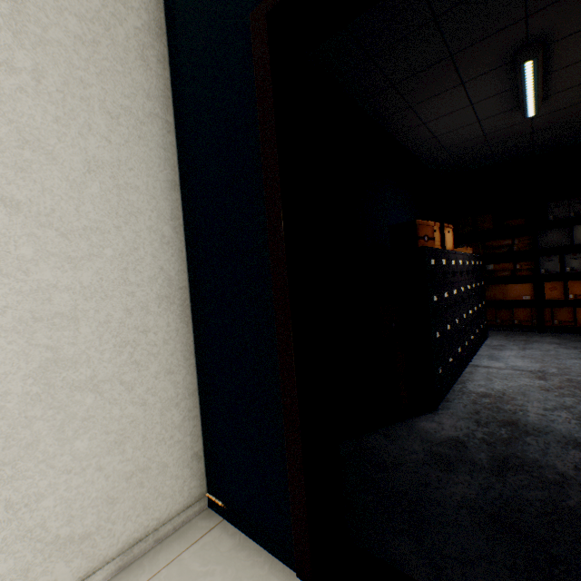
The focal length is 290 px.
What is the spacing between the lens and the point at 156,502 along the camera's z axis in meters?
1.33

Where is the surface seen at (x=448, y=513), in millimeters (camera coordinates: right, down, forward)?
(734, 1032, 1346)

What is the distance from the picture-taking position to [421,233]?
2711mm

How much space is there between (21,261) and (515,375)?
3.92 meters

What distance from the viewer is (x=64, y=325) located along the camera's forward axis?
1108 millimetres

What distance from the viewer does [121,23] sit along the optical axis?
132cm

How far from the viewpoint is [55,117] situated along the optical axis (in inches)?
44.1

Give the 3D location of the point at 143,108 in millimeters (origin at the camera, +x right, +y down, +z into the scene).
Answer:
(-695, -863, 1377)

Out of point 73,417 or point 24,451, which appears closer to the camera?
point 24,451

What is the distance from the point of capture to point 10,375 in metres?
0.99

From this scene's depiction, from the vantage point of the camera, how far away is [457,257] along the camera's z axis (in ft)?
10.8

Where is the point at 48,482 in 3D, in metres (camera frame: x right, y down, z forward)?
(-0.87, 0.69, 1.05)

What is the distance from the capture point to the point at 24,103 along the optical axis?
1053 mm

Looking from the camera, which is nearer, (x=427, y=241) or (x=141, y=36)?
(x=141, y=36)

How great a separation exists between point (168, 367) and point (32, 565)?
767 millimetres

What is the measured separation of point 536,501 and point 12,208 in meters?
2.51

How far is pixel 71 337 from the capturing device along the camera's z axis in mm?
1121

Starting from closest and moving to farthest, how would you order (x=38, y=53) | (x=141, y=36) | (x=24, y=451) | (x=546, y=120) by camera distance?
(x=24, y=451), (x=38, y=53), (x=141, y=36), (x=546, y=120)

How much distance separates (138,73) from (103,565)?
83.8 inches

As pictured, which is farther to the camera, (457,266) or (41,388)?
(457,266)

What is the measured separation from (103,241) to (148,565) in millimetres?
1368

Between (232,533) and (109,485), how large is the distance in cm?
59

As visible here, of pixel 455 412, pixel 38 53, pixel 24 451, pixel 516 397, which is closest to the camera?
pixel 24 451
